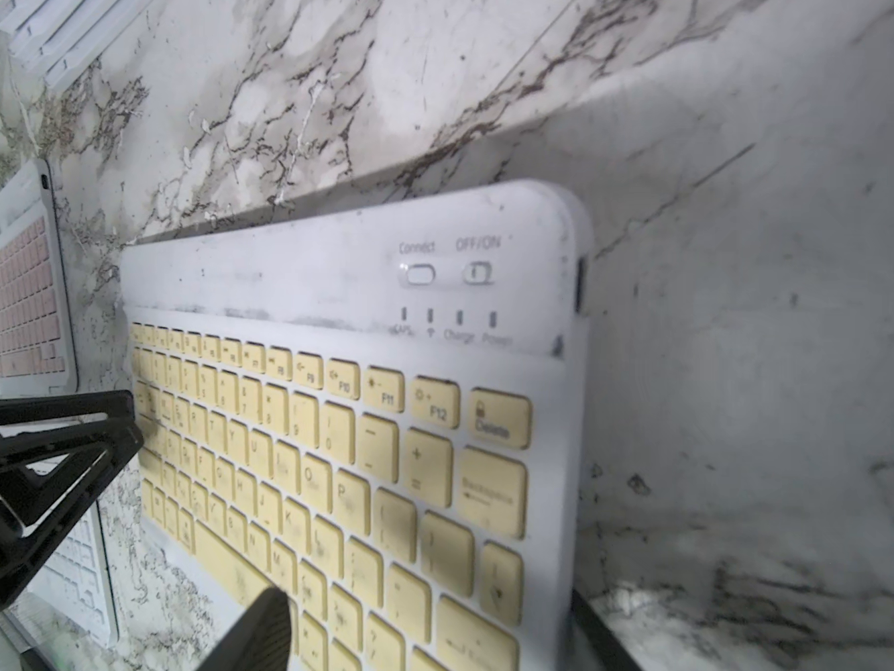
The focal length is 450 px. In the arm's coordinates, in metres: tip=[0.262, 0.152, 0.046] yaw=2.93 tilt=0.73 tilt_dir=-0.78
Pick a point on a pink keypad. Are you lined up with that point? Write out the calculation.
Pink keypad: pixel (13, 295)
Spot straight below the gripper: (437, 607)
Error right in the picture ~ -0.436 m
Error up in the picture ~ 0.073 m
Picture right, in the arm's axes = (cos(yaw), sin(yaw)) = (cos(2.93), sin(2.93)) = (-0.978, 0.210)
Picture up, in the arm's axes = (-sin(yaw), cos(yaw)) = (-0.210, -0.978)
Move = error right * picture right + error up * picture up = -0.436 * (-0.978, 0.210) + 0.073 * (-0.210, -0.978) = (0.411, -0.163) m
New position = tip + move = (0.262, 0.152) + (0.411, -0.163) = (0.673, -0.011) m
Distance to move = sqrt(0.411**2 + (-0.163)**2) = 0.442 m
Lined up (within 0.02 m)? 0.442 >= 0.02, so no
